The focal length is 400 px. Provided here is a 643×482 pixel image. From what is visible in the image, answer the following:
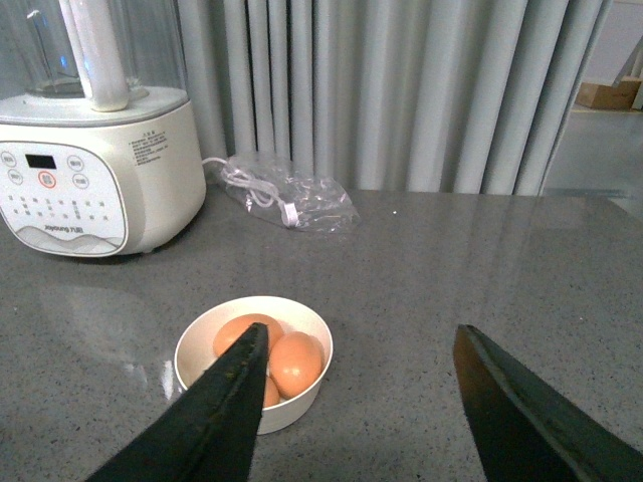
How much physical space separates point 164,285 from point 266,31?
383 mm

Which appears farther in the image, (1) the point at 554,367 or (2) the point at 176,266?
(2) the point at 176,266

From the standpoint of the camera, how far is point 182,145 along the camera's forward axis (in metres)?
0.49

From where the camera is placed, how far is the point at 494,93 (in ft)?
1.97

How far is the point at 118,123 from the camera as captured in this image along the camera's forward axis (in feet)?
1.31

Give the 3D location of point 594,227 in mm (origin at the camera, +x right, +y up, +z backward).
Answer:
(401, 27, -584)

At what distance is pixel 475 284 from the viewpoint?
1.499 ft

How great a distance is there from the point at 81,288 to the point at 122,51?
10.06 inches

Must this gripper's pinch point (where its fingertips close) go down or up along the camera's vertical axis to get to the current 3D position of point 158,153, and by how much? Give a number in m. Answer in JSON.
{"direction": "up", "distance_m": 0.125}

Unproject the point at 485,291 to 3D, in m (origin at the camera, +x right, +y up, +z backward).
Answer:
(0.183, -0.051, -0.446)

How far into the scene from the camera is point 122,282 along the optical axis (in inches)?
17.68

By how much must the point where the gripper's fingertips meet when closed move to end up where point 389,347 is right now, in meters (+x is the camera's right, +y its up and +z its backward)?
(0.054, -0.071, -0.267)

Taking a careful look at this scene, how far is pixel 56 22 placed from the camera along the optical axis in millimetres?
388

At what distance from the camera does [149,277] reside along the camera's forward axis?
18.00 inches

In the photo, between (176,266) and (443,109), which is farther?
(443,109)

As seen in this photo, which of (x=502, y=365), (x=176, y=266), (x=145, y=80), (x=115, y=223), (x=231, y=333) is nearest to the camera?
(x=502, y=365)

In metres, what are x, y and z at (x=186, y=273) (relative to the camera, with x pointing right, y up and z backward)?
(-0.158, -0.032, -0.466)

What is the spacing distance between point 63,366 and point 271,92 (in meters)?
0.46

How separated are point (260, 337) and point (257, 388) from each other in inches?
0.44

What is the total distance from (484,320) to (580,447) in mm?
366

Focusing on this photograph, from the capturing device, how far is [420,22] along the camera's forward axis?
0.58 m

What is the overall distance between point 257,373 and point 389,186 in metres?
0.66

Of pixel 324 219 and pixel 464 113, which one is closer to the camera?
pixel 324 219

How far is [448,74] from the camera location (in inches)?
23.10

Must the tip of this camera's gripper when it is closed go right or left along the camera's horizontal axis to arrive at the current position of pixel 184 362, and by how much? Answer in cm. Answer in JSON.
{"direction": "left", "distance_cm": 11.2}

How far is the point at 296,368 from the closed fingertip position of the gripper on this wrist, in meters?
0.21

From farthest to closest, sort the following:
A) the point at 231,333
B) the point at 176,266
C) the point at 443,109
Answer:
the point at 443,109 → the point at 176,266 → the point at 231,333
